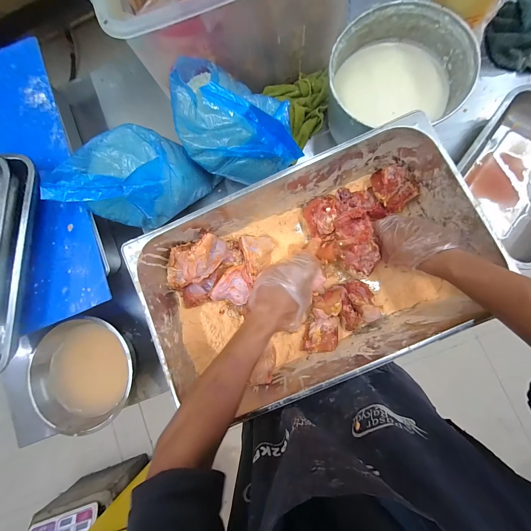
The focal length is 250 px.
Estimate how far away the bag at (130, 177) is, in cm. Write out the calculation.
Edge pixels: (41, 198), (220, 180)
True span ≈ 34.5 cm
Apparent span = √((220 − 41)² + (198 − 180)²) = 180 px
Depth = focal length × true span / apparent span = 250 × 34.5 / 180 = 47.9 cm
